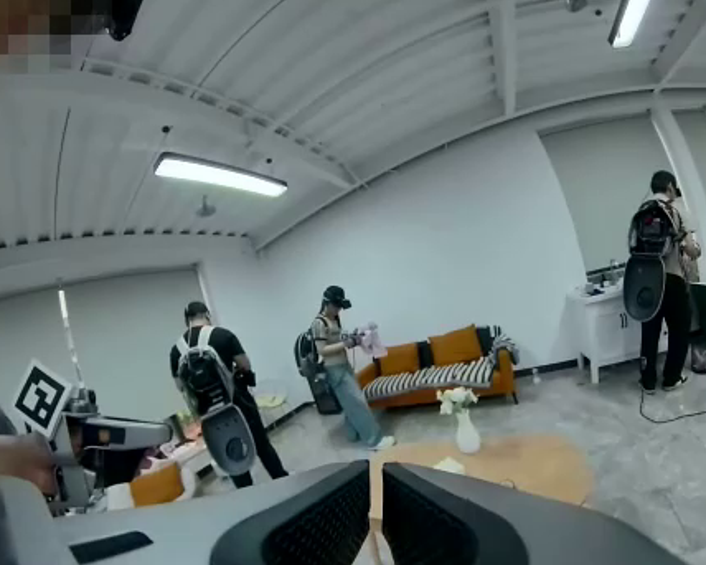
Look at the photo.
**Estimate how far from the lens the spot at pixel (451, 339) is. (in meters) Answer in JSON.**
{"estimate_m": 2.471}

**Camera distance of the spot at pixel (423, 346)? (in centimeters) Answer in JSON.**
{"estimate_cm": 268.6}

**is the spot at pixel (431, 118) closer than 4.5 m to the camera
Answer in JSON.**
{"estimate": true}

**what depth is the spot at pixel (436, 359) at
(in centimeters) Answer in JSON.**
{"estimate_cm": 250.0}

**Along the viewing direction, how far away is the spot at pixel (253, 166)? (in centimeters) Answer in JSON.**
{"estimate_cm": 239.9}

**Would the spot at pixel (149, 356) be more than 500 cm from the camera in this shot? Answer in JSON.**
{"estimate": false}

